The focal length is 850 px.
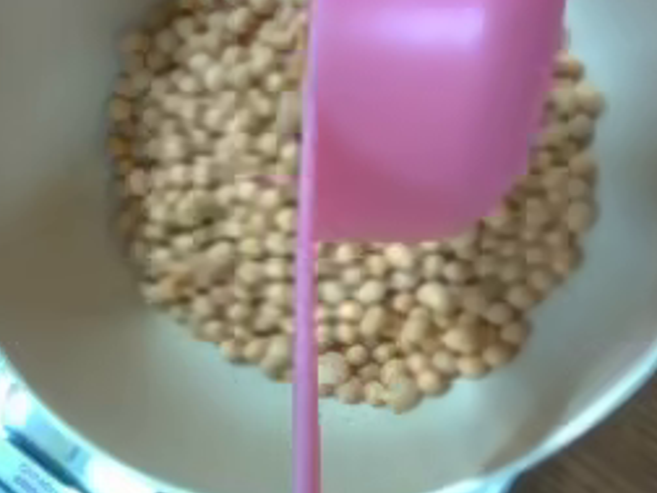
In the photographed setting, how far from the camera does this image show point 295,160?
209 millimetres

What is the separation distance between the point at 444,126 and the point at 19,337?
4.29 inches

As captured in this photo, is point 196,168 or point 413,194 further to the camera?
point 196,168

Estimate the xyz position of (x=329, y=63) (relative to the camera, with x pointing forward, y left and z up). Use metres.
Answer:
(0.114, 0.000, 0.024)

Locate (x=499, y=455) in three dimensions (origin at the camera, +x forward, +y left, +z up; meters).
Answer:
(0.152, -0.031, -0.038)

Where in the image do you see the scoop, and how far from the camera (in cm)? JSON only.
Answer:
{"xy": [436, 22], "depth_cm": 11.2}

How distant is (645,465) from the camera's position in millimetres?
233

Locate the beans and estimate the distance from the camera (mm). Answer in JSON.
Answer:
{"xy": [228, 181], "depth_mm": 214}

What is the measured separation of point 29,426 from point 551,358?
16.3 centimetres

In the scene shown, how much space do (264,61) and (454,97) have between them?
0.108 meters

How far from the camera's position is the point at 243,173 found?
0.213 m

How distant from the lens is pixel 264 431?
0.192m

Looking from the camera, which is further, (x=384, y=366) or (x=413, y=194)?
(x=384, y=366)

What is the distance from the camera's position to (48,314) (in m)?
0.191

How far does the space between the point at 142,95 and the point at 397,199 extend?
126mm

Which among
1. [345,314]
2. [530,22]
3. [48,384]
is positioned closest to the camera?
[530,22]

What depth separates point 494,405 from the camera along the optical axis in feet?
0.613

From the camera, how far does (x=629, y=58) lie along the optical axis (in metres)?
0.201

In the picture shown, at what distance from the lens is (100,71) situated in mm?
228
